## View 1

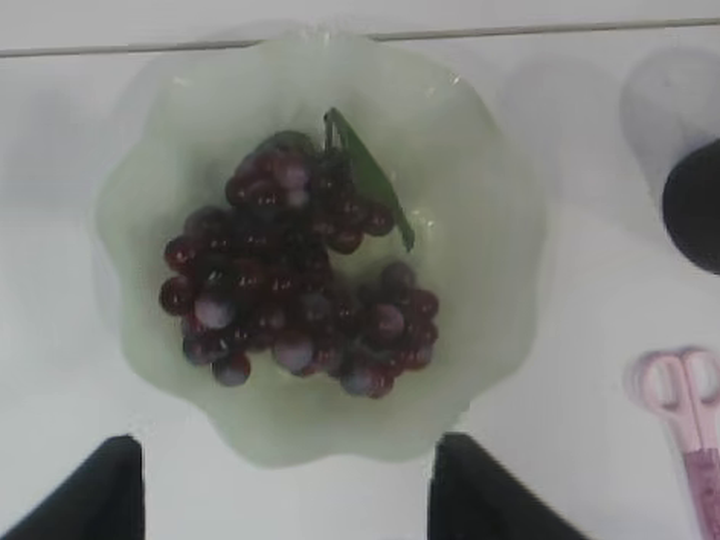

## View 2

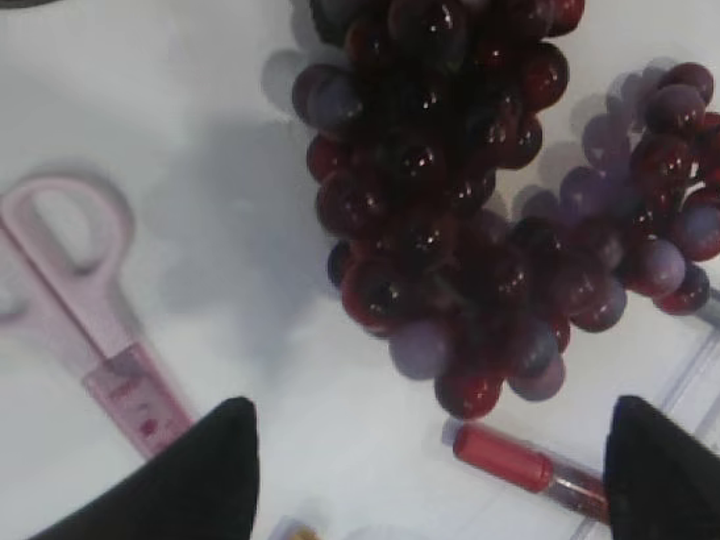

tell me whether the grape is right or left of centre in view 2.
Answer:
Right.
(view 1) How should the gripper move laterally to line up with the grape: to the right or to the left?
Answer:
Left.
